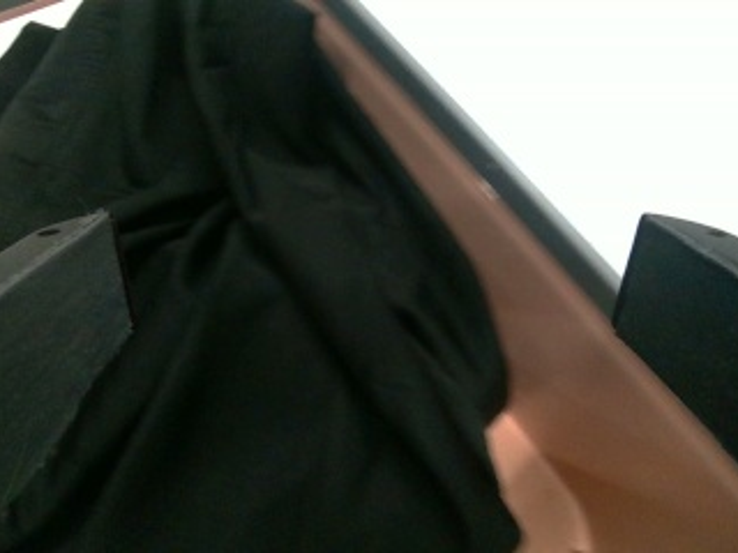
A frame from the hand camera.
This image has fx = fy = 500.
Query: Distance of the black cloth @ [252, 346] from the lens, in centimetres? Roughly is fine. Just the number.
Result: 13
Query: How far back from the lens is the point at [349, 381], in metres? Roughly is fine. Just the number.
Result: 0.14
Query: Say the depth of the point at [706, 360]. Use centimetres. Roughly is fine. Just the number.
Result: 7
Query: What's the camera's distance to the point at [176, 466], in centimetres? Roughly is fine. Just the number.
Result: 13
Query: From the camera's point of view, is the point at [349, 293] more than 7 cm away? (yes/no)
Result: Yes
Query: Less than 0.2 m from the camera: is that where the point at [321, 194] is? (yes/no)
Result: Yes
